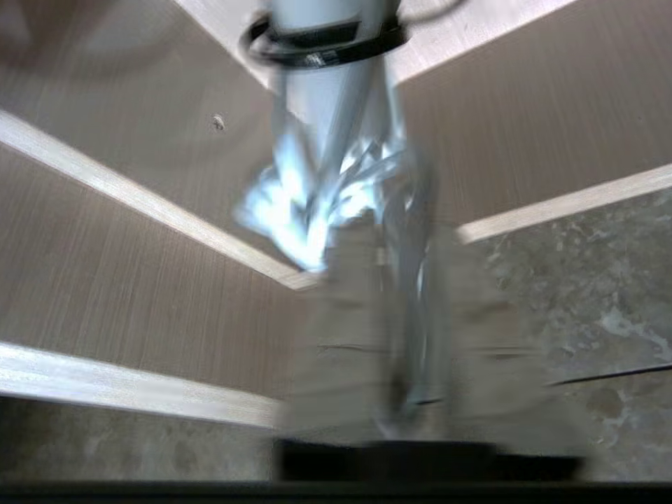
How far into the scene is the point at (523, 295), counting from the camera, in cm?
32.6 centimetres

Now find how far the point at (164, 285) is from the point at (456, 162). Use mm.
169 millimetres

